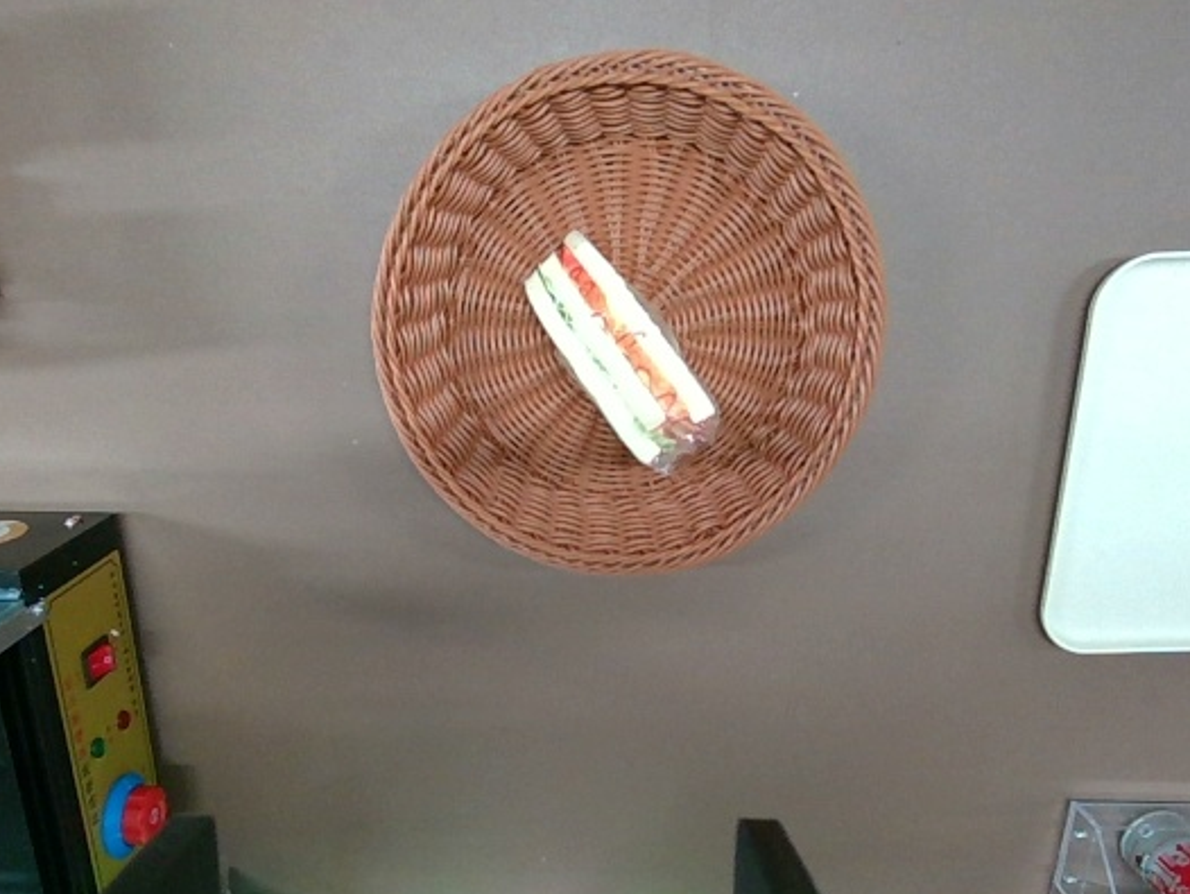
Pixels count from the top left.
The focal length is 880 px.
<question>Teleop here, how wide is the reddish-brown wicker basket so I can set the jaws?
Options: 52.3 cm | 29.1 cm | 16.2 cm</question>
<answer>29.1 cm</answer>
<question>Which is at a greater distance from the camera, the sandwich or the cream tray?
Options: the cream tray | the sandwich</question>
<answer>the cream tray</answer>
